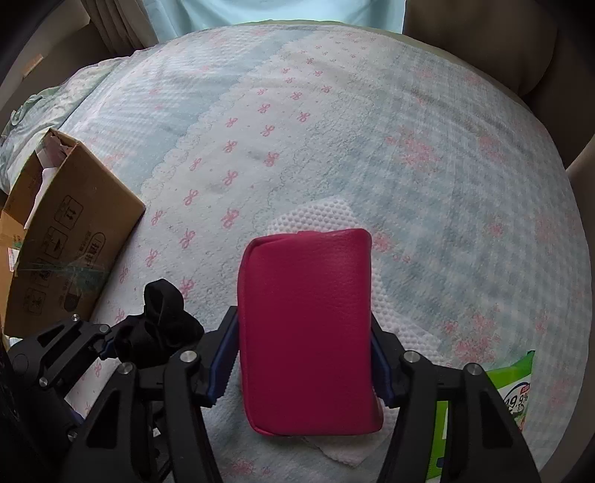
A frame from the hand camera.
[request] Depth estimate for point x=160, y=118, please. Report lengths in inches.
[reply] 9.1in
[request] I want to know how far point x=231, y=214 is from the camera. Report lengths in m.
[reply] 0.163m
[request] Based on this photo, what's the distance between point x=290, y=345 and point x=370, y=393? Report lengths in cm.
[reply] 4.1cm
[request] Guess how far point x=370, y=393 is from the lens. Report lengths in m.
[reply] 0.079m
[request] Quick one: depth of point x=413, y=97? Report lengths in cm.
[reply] 19.2cm
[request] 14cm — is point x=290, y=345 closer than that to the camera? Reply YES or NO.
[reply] YES
